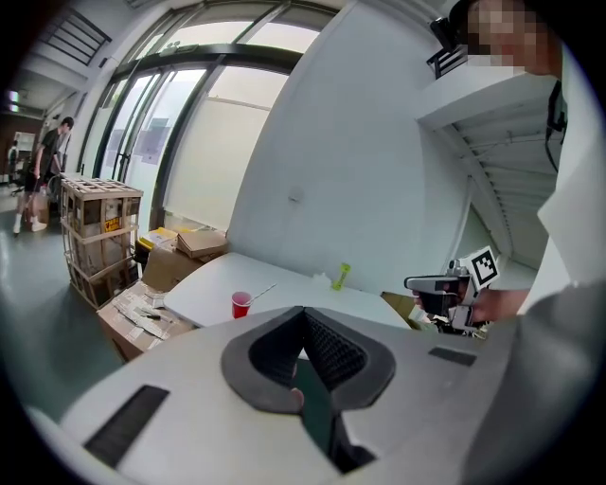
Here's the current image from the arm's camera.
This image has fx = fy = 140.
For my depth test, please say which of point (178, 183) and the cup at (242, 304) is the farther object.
point (178, 183)

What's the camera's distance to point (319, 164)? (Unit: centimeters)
90.6 cm

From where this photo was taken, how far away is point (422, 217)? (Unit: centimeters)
111.6 cm

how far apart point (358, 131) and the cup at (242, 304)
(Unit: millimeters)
1278 mm

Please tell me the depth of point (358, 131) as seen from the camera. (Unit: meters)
0.876 m

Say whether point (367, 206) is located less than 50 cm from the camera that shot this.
no

